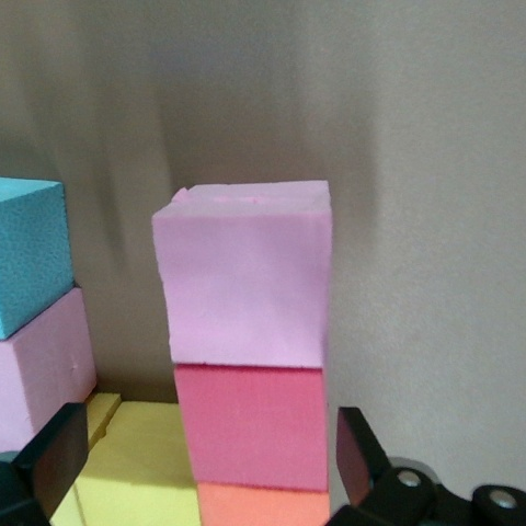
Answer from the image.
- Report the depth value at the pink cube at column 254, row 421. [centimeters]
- 16.8 centimeters.
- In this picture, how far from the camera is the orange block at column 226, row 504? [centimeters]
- 18.9 centimeters.
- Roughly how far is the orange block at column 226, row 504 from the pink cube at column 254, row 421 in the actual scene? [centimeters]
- 5.2 centimeters.
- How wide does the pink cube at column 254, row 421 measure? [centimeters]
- 5.7 centimeters.
